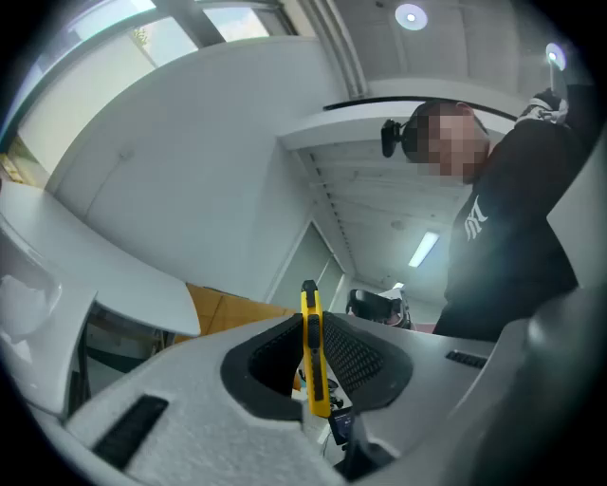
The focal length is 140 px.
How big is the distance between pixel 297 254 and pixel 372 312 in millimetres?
2398

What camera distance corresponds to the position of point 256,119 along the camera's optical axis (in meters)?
1.11

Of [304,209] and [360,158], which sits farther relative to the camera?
[304,209]

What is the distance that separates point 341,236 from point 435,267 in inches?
91.04

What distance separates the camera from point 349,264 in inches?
188.52

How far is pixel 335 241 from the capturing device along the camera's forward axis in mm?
3304

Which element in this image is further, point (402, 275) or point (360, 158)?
point (402, 275)

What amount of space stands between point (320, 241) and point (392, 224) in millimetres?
1757

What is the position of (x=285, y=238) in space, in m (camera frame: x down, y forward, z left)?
(-0.055, 1.943, 0.289)

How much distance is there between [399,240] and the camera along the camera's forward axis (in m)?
2.48

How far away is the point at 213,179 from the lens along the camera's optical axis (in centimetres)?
100.6

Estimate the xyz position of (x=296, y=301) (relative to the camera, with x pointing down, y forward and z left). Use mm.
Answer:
(1285, 2995, 212)

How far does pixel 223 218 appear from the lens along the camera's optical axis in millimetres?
1167

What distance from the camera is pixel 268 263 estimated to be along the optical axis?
1.79 m

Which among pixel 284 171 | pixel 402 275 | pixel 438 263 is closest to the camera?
pixel 284 171

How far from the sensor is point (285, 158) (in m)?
1.56

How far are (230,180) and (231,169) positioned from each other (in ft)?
0.34

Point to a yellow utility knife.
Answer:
(312,356)
